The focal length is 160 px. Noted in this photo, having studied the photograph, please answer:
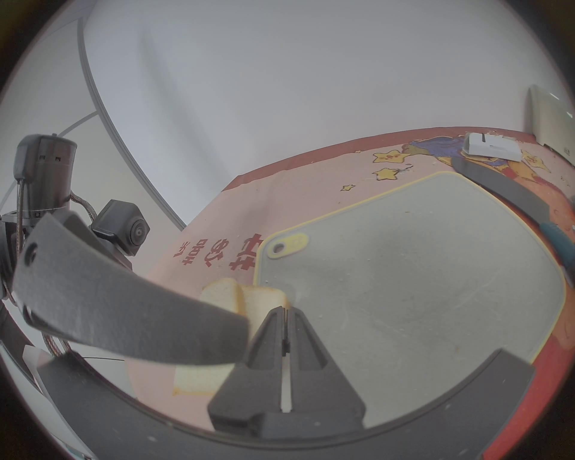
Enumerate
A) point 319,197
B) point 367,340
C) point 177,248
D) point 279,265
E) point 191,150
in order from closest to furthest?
point 367,340, point 279,265, point 319,197, point 177,248, point 191,150

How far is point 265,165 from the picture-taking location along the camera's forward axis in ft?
1.61

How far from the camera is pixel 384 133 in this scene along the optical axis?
0.31 m

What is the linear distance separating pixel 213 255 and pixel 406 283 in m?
0.24

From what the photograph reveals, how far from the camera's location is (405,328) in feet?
0.23

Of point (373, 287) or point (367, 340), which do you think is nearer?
point (367, 340)

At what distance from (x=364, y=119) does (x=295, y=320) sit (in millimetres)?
440

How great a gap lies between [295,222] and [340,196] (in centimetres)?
6.7

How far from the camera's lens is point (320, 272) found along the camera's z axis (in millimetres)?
126

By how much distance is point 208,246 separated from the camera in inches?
9.86

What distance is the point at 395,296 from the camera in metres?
0.09

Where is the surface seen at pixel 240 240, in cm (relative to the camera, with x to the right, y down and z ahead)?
(-6.8, 1.3, 21.8)

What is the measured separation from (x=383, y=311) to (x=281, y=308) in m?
0.07

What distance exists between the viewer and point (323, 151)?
35.6 cm

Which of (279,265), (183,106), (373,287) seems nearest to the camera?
(373,287)

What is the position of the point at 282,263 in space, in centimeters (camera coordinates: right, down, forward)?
(-0.5, 3.2, 15.1)

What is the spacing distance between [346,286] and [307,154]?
370mm

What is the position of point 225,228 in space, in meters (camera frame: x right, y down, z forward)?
(-0.110, -0.004, 0.267)

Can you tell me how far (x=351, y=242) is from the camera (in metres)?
0.13

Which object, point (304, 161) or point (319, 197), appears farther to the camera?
point (304, 161)

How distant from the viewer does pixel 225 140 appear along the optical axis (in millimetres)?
476

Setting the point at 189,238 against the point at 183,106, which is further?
the point at 183,106

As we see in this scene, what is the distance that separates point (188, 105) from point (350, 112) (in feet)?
1.78
